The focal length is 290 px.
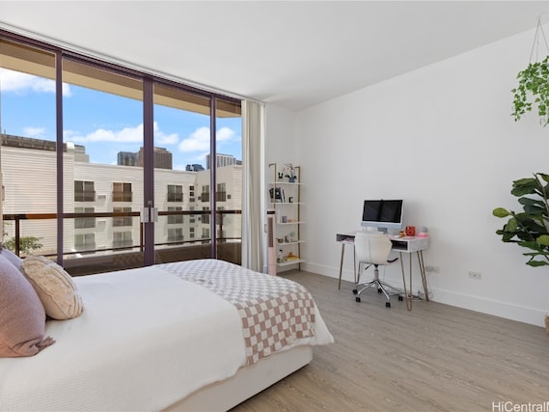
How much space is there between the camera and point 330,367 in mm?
2138

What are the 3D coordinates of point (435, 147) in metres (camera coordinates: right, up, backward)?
(1.93, 0.71, -3.62)

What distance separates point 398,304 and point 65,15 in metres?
4.41

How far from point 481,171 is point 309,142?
2.55m

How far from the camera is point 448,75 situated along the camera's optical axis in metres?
3.50

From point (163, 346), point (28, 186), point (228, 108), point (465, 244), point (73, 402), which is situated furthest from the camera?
point (228, 108)

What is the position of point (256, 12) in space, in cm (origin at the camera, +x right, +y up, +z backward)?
(-16, 167, -253)

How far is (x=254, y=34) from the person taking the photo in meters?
2.85

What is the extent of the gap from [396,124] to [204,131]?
2645 millimetres

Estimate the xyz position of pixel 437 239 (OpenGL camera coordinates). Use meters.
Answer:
(1.94, -0.40, -3.59)

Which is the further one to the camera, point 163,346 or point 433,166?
point 433,166

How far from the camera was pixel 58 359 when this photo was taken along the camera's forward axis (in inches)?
43.9

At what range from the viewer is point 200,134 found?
4.17m

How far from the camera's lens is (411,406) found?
1.74 meters

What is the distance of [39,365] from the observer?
107 centimetres

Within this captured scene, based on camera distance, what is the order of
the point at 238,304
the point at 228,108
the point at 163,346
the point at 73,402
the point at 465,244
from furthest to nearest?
the point at 228,108 > the point at 465,244 > the point at 238,304 > the point at 163,346 > the point at 73,402

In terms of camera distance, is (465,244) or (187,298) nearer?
(187,298)

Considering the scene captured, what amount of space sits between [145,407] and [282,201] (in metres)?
3.89

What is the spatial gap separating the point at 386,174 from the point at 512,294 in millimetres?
1888

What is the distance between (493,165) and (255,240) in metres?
3.08

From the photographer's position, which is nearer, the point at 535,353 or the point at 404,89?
the point at 535,353

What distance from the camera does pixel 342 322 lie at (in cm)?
294

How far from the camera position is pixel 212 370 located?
147 centimetres
